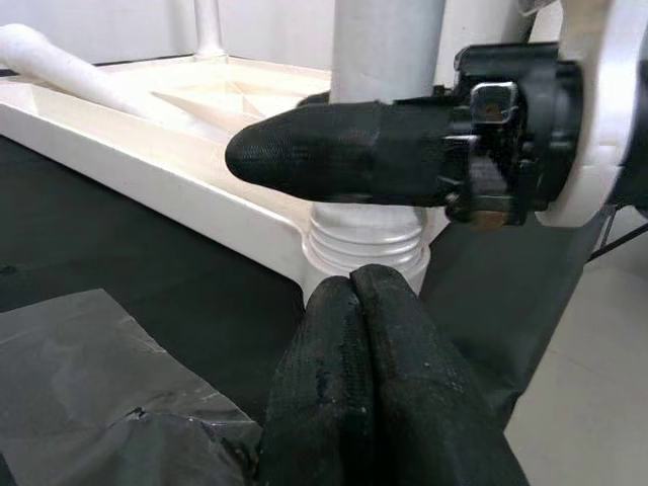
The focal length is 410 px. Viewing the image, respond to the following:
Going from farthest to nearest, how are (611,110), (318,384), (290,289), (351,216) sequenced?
1. (290,289)
2. (351,216)
3. (611,110)
4. (318,384)

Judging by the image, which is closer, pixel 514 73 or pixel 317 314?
pixel 317 314

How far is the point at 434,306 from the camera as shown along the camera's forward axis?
229mm

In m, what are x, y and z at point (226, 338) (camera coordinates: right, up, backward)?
(-0.049, -0.046, -0.194)

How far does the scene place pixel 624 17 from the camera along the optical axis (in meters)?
0.11

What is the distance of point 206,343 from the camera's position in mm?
191

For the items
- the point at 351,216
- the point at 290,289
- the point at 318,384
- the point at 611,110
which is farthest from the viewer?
the point at 290,289

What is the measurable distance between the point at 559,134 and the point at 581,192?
0.063 feet

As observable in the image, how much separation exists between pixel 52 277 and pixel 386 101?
207 mm

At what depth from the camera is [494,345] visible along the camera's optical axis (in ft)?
0.68

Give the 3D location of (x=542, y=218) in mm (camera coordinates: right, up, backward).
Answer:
(72, 8, -141)

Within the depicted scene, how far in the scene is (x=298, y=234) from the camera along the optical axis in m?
0.20

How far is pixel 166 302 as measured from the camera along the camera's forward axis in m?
0.21

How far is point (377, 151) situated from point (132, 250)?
0.19 metres

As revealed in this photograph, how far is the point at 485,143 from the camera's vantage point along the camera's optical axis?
0.403 ft

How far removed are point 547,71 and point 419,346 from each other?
0.322 feet

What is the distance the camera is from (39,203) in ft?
0.99

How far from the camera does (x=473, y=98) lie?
0.12 m

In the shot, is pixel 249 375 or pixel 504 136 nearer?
pixel 504 136

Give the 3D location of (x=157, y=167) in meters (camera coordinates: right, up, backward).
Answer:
(-0.113, 0.048, -0.267)

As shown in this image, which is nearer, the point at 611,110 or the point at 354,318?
the point at 354,318

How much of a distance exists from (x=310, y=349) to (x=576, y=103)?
0.347 ft

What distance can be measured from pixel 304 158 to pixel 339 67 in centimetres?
4.1
